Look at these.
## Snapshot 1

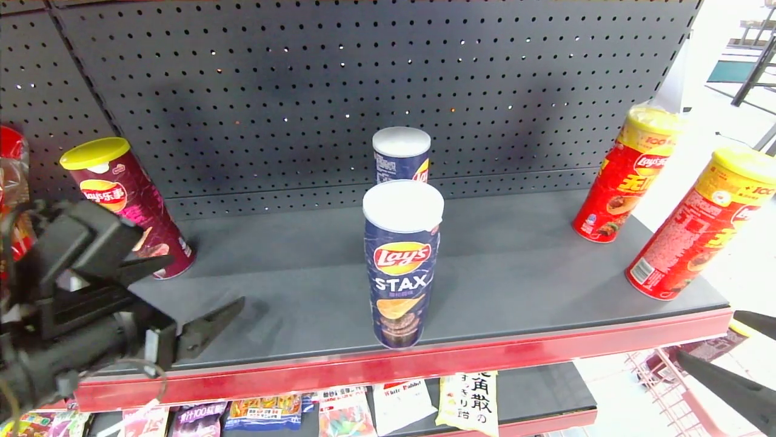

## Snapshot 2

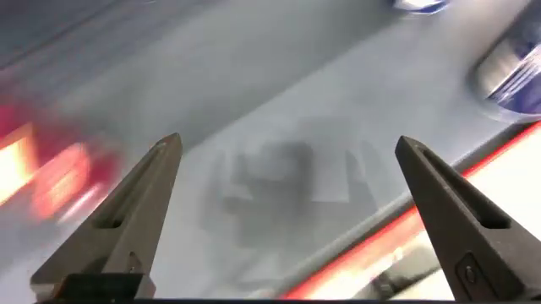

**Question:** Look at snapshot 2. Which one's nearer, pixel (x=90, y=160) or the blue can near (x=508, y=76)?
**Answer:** The blue can near (x=508, y=76)

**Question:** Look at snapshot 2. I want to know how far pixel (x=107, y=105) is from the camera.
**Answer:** 291 mm

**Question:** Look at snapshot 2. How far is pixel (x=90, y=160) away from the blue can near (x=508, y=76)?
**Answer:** 321 mm

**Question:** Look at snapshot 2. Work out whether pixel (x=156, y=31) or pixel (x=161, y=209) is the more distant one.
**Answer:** Pixel (x=156, y=31)

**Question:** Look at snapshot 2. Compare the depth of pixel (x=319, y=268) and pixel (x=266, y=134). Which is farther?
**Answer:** Pixel (x=266, y=134)

